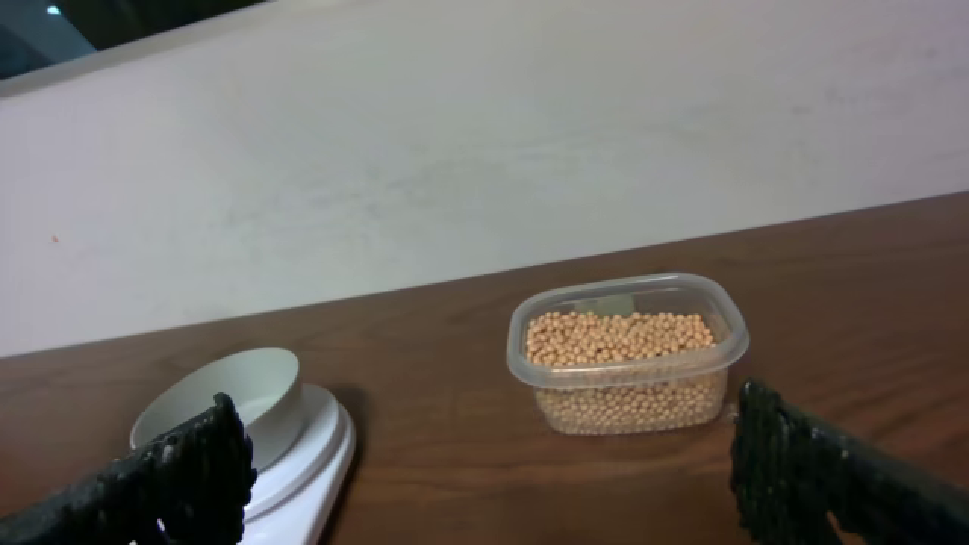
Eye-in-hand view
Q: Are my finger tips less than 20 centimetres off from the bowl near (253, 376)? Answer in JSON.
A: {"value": false}
